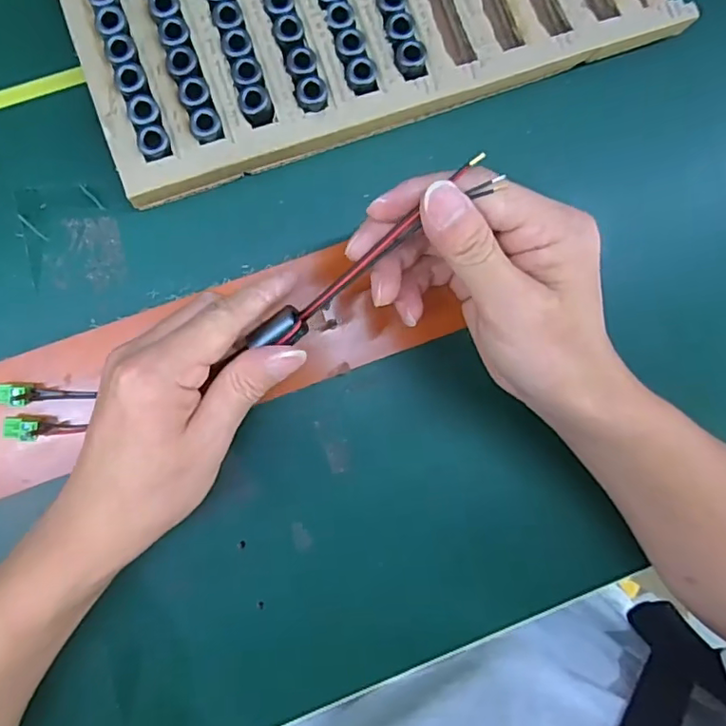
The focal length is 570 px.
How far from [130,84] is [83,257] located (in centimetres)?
10.2

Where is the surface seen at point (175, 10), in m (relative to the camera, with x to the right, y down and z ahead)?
(-0.106, -0.199, 0.293)

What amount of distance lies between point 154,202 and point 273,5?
13.2cm

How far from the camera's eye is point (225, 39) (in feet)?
0.976

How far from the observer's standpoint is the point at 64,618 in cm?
25.7

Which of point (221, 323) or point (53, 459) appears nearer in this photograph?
point (221, 323)

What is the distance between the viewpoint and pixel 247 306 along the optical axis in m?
0.265

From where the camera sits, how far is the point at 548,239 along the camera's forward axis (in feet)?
0.808

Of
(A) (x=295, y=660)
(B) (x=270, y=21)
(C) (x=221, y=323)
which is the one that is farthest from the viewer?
(A) (x=295, y=660)

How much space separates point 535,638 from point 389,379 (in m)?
0.169

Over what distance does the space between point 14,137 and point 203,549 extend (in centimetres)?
26.7

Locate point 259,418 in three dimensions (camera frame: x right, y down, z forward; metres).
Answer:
(-0.061, 0.031, 0.329)

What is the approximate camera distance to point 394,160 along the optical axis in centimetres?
36.0

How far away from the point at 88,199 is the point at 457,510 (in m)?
0.287

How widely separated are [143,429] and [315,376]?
0.118 meters

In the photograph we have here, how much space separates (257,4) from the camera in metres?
0.301

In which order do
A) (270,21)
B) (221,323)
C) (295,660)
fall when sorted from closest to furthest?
(221,323)
(270,21)
(295,660)

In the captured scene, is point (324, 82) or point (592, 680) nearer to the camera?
point (324, 82)

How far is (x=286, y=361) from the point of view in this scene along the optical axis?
0.863 ft

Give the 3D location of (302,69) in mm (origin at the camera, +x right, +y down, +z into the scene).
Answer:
(-35, -166, 305)

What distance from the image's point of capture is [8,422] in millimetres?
285

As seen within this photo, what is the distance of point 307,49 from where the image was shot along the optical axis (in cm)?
30.5
